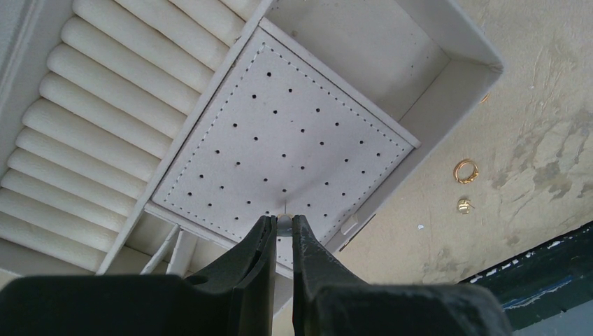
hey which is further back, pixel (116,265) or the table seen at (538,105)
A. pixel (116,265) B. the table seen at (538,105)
B
